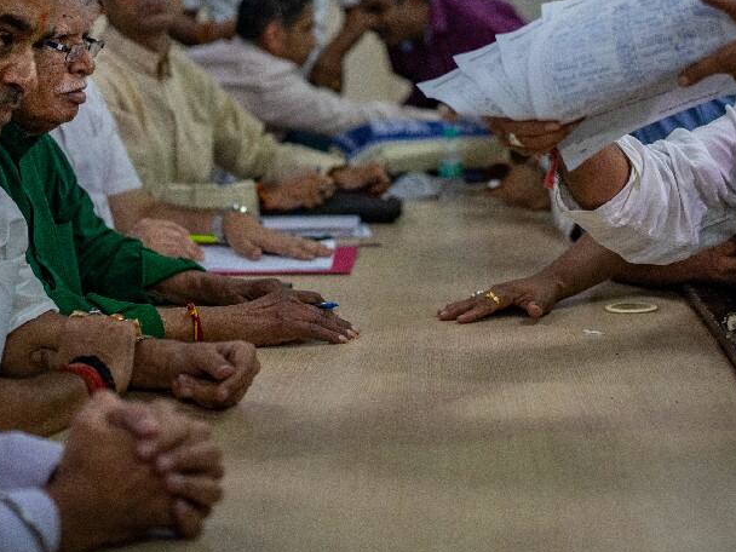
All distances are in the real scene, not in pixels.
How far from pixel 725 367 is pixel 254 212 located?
1952mm

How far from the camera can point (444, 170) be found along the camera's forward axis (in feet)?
15.5

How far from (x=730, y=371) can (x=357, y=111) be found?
344 centimetres

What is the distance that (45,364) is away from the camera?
1946mm

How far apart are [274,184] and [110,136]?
2.35 ft

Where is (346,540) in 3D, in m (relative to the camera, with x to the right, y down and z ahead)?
(-0.02, 0.28, 1.47)

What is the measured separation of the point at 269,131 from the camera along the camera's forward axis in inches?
214

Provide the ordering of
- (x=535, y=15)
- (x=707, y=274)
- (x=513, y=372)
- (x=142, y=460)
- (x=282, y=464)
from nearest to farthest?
(x=142, y=460) → (x=282, y=464) → (x=513, y=372) → (x=707, y=274) → (x=535, y=15)

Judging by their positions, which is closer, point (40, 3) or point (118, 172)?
point (40, 3)

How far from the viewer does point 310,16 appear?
218 inches

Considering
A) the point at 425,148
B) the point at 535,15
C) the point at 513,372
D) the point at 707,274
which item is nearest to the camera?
the point at 513,372

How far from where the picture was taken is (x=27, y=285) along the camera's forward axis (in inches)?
81.2

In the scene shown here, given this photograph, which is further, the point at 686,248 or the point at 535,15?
the point at 535,15

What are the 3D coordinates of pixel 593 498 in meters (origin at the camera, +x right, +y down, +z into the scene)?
(0.26, 0.26, 1.57)

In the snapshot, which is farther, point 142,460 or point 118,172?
point 118,172

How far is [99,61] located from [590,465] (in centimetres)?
278

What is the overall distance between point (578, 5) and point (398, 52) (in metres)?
4.41

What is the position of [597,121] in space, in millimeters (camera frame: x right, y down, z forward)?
(330, -222, 1936)

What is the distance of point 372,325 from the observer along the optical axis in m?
2.48

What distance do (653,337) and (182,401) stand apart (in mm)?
842

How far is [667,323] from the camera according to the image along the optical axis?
242cm

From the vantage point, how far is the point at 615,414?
1.87m

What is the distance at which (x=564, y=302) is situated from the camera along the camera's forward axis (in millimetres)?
2625
